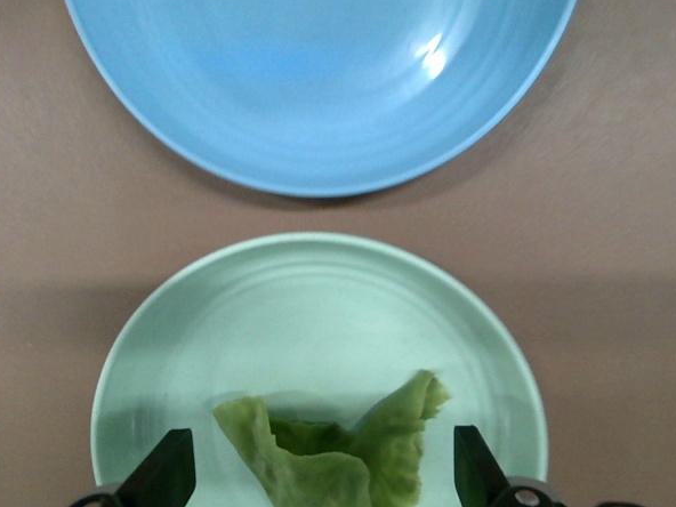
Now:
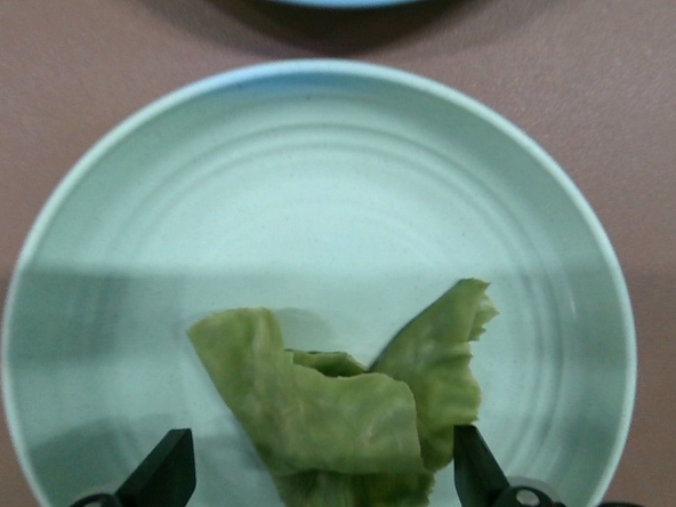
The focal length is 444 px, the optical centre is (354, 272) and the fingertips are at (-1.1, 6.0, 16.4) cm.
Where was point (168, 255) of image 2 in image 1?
[204, 351]
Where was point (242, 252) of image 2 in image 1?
[257, 349]
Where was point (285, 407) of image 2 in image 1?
[279, 469]
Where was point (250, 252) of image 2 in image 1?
[263, 349]
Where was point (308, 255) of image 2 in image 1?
[306, 351]
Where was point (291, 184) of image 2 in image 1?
[292, 301]
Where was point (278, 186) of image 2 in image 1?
[282, 302]
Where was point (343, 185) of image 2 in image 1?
[330, 301]
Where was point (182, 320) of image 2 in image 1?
[213, 397]
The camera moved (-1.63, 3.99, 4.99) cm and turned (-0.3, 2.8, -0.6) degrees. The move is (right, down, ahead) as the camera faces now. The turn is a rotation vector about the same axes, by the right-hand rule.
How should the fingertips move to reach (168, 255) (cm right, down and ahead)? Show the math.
Match in image 1: (204, 351)
Lens distortion: small
With the camera's turn undone = (204, 351) rotated by (0.3, -2.8, 0.6) degrees = (179, 348)
Parallax in y = 348 - 255 = 93 px
Pixels from centre = 348 - 272 = 76 px
Depth = (focal length · move down - pixels from centre · move ahead) / parallax = (444 · 3.99 - 76 · 4.99) / 93 = (1771.56 - 379.24) / 93 = 1392.32 / 93 = 15.0 cm
Right of the camera = (x - centre x) · depth / focal length = (168 - 354) · 15.0 / 444 = -6.3 cm
Down from the camera = (y - centre y) · depth / focal length = (255 - 272) · 15.0 / 444 = -0.6 cm
From the fingertips = (right, down, depth) - fingertips = (-6.3, -0.6, 15.0) - (-1.1, 6.0, 16.4) = (-5.2, -6.6, -1.4) cm
Between the fingers? no
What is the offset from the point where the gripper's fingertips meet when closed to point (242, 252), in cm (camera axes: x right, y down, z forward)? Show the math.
Match in image 1: (257, 349)
Lens distortion: small
With the camera's turn undone = (257, 349) rotated by (0.3, -2.8, 0.6) degrees = (233, 346)
Parallax in y = 346 - 252 = 94 px
Pixels from centre = 346 - 272 = 74 px
Depth = (focal length · move down - pixels from centre · move ahead) / parallax = (444 · 3.99 - 74 · 4.99) / 94 = (1771.56 - 369.26) / 94 = 1402.3 / 94 = 14.9 cm
Right of the camera = (x - centre x) · depth / focal length = (242 - 354) · 14.9 / 444 = -3.8 cm
Down from the camera = (y - centre y) · depth / focal length = (252 - 272) · 14.9 / 444 = -0.7 cm
From the fingertips = (right, down, depth) - fingertips = (-3.8, -0.7, 14.9) - (-1.1, 6.0, 16.4) = (-2.7, -6.7, -1.5) cm
Between the fingers? no
